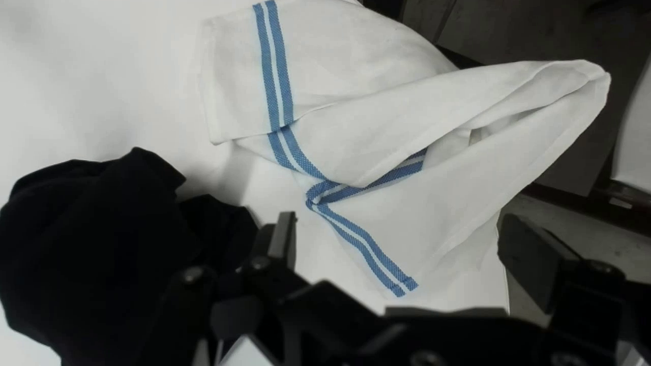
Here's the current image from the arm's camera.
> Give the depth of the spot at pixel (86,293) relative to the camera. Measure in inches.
about 10.4 inches
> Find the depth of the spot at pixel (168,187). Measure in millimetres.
about 304 millimetres
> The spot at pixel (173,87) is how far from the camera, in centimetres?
about 41.1 centimetres
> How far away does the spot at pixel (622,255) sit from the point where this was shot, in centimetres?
about 129.5 centimetres
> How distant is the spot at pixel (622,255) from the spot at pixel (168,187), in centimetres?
about 154.6 centimetres
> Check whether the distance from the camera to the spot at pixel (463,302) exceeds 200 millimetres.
yep
